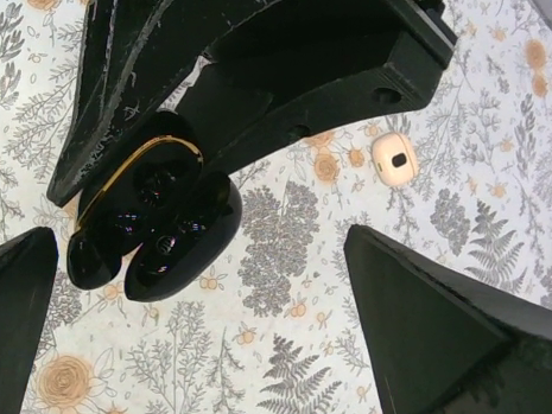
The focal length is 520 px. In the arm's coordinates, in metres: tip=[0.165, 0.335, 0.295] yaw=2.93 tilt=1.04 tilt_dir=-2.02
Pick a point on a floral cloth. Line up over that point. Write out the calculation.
Floral cloth: pixel (224, 369)
Spot straight below the gripper: (193, 237)
Gap right in the picture ≈ 0.136 m
Gap up in the picture ≈ -0.119 m
Picture right, in the arm's axes = (cos(yaw), sin(yaw)) = (cos(2.93), sin(2.93)) = (-0.978, 0.210)
Picture up, in the arm's axes = (-sin(yaw), cos(yaw)) = (-0.210, -0.978)
Move = gap right × picture right + gap up × picture up = 0.136 × (-0.978, 0.210) + (-0.119) × (-0.210, -0.978) = (-0.108, 0.145) m
Target = tip + move = (0.165, 0.335) + (-0.108, 0.145) = (0.057, 0.480) m
Distance to move = √((-0.108)² + 0.145²) = 0.181 m
Lined up before the move (within 0.02 m)? 0.181 ≥ 0.02, so no
